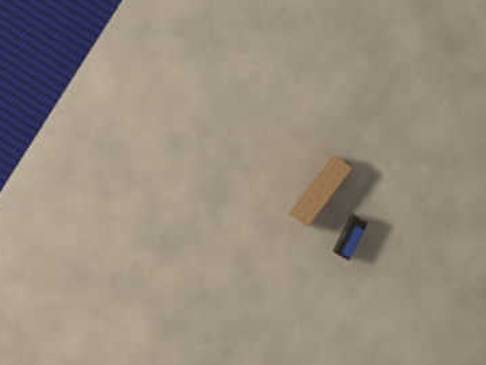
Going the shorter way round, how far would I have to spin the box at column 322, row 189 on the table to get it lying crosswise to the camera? 53°
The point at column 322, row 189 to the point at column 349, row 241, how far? 7.3 cm
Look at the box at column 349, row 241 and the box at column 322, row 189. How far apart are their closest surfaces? 3.8 cm
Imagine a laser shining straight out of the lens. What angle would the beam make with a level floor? 89°
